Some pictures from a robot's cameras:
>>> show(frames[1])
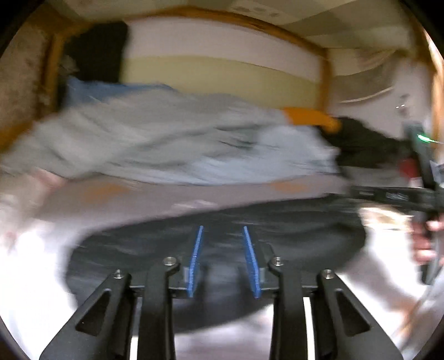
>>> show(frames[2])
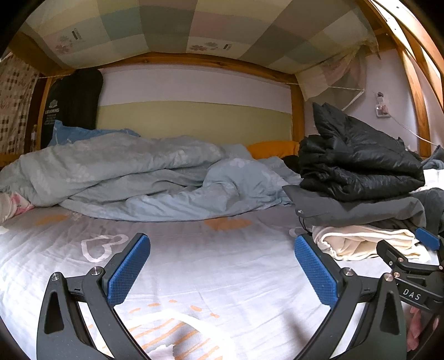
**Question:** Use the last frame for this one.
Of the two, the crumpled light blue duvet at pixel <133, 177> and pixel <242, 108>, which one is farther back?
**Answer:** Pixel <242, 108>.

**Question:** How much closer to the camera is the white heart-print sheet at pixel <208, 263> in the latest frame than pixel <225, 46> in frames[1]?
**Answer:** 21.4 inches.

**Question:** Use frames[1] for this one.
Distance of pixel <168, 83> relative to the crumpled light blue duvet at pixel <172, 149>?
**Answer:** 21.9 inches.

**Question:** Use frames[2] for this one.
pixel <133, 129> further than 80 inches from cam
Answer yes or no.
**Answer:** No.

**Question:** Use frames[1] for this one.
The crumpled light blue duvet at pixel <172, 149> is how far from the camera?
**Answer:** 22.1 inches.

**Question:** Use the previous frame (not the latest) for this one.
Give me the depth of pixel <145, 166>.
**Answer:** 20.4 inches.

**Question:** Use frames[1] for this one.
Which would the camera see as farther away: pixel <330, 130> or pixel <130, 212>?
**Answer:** Pixel <330, 130>.

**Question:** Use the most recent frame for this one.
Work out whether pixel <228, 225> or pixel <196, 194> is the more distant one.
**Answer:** Pixel <196, 194>.

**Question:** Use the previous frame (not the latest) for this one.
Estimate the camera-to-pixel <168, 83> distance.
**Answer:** 32.6 inches.

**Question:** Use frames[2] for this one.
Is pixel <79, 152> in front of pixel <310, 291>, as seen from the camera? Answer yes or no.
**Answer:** No.

